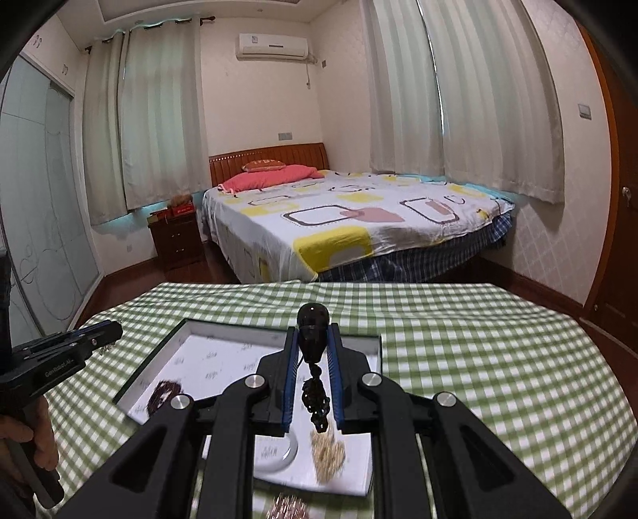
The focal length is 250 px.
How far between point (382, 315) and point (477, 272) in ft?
4.655

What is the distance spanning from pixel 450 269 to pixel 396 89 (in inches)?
59.11

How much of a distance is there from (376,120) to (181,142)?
181.5 cm

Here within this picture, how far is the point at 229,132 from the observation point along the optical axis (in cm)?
215.7

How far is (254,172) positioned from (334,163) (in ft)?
3.416

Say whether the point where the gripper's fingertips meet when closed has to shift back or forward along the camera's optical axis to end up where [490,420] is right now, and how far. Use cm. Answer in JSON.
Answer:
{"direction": "forward", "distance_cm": 5.9}

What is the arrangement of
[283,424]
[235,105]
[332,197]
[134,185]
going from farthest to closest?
[235,105] > [134,185] > [332,197] > [283,424]

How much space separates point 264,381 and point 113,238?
2733mm

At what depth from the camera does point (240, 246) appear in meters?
1.005

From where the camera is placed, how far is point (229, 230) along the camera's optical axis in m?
1.172

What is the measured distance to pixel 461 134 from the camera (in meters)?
1.187

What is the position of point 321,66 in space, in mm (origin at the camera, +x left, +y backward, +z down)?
(-125, -2138, -2475)

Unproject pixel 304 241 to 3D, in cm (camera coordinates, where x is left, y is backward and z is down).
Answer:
(1.5, -58.6, -7.8)

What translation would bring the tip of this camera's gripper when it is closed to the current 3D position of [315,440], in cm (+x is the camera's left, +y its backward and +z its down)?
(-0.3, -8.0, 13.4)

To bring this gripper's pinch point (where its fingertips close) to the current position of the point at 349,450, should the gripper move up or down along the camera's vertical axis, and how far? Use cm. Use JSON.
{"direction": "down", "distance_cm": 14.5}

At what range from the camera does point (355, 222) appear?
688mm

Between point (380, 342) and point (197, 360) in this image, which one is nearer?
point (380, 342)

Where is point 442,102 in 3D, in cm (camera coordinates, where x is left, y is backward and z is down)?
(-91.3, -120.3, -119.5)

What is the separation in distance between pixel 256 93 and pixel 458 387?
9.644 ft

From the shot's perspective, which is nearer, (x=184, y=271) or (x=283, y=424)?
(x=283, y=424)

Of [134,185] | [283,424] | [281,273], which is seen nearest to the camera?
[283,424]

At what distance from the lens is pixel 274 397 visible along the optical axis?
0.071 meters

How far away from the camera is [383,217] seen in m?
0.740

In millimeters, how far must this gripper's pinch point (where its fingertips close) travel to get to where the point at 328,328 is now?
16

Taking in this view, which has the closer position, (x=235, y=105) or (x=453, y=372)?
(x=453, y=372)

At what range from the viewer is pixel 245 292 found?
20.51 inches

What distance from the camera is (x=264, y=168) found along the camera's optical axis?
2.096 metres
